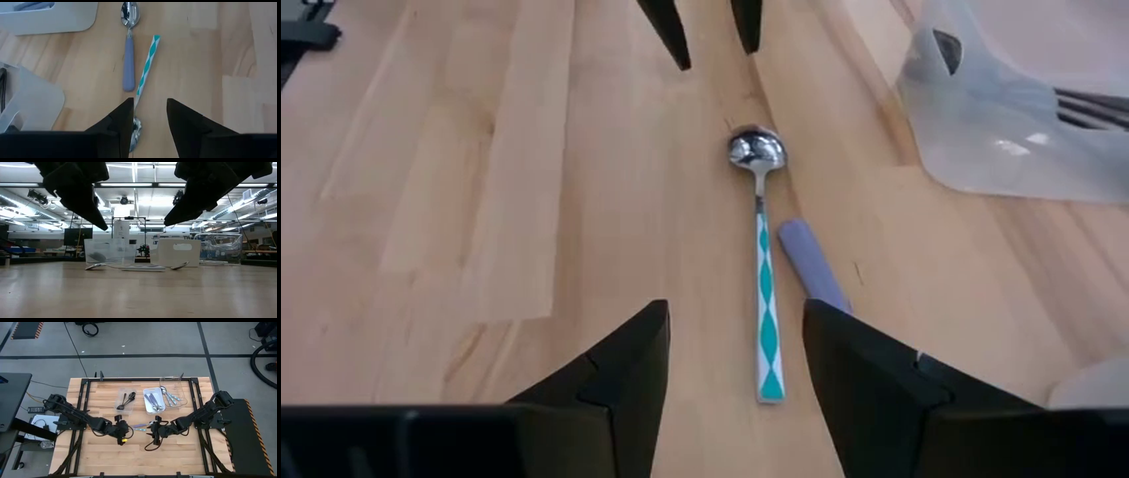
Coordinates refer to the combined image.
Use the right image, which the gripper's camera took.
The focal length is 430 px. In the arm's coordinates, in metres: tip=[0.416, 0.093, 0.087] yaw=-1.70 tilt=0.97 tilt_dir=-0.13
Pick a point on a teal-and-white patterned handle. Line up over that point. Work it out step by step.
Teal-and-white patterned handle: at (763, 300)
Spot straight below the gripper: (725, 409)
Offset right in the image ≈ 0.021 m
Offset up in the image ≈ 0.051 m
Image right, in the arm's axes = (cos(yaw), sin(yaw)) = (cos(-1.70), sin(-1.70)) = (-0.129, -0.992)
Image up, in the arm's axes = (-sin(yaw), cos(yaw)) = (0.992, -0.129)
Move = offset right × image right + offset up × image up = 0.021 × (-0.129, -0.992) + 0.051 × (0.992, -0.129) = (0.048, -0.027) m
Target = tip + move = (0.416, 0.093) + (0.048, -0.027) = (0.464, 0.066) m
Length of the move = √(0.048² + (-0.027)²) = 0.055 m
Lined up already (within 0.02 m)? 0.055 ≥ 0.02, so no
